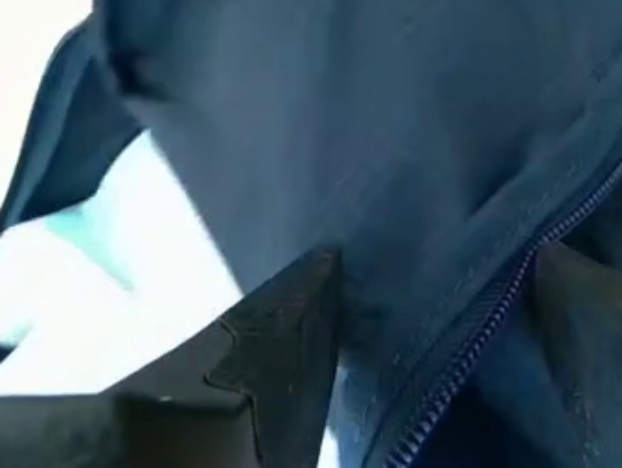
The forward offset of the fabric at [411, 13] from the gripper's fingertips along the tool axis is 9.2 cm.
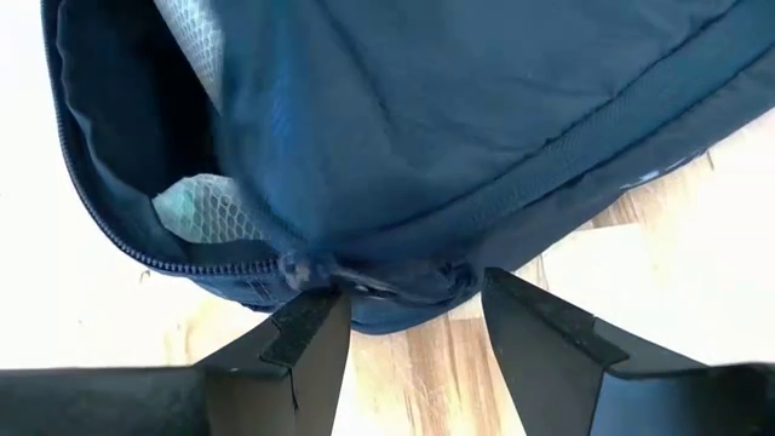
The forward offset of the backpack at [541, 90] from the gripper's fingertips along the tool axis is 6.7 cm.
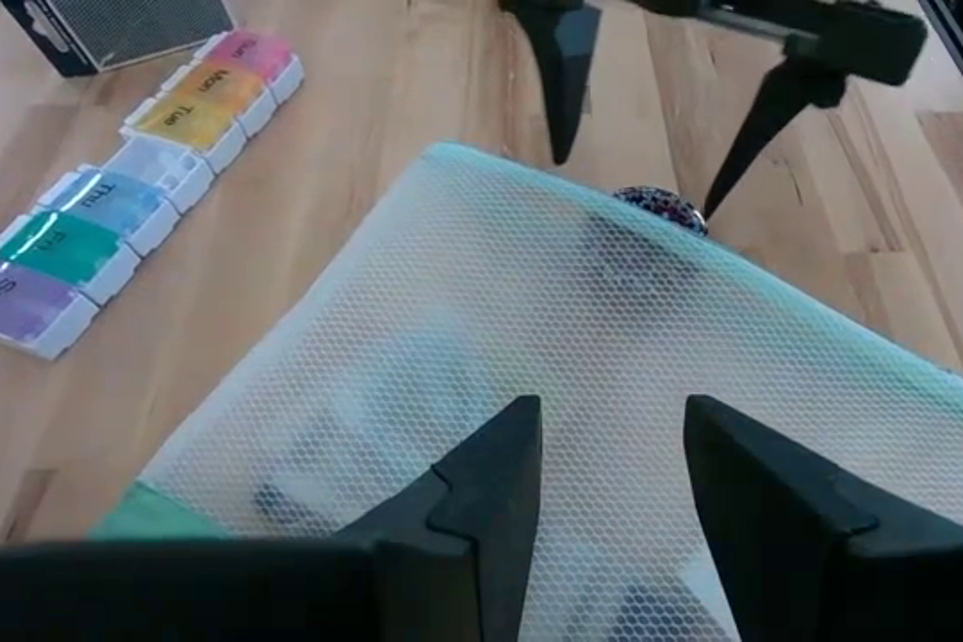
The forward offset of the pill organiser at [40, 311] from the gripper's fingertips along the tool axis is 15.7 cm.
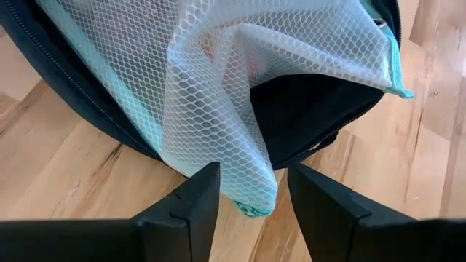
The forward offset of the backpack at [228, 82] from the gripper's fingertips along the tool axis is 4.9 cm.
